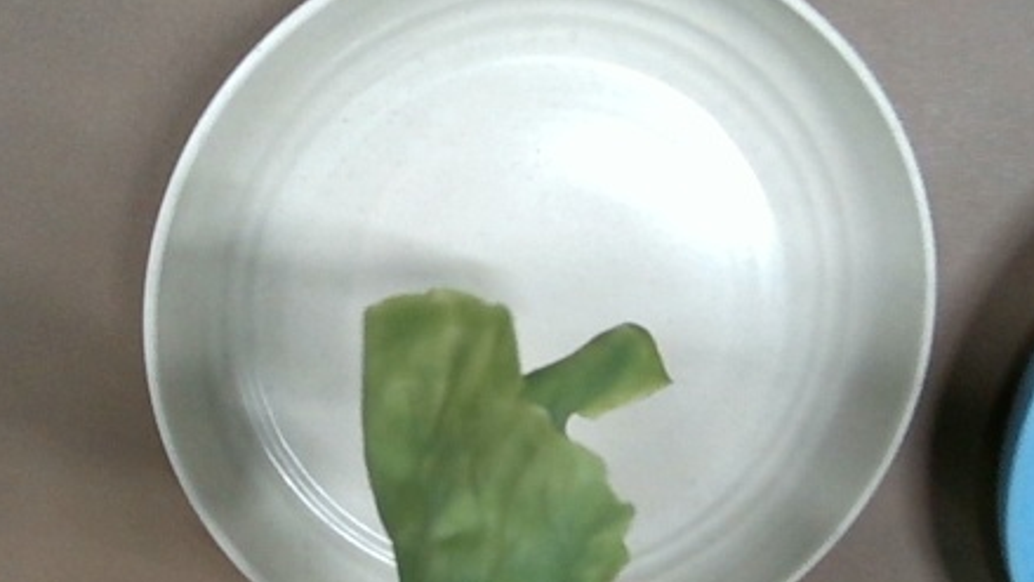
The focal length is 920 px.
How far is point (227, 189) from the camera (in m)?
0.21
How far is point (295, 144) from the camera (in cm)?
21.4
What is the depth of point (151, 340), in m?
0.21
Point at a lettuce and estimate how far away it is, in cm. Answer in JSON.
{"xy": [502, 512], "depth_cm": 13.7}
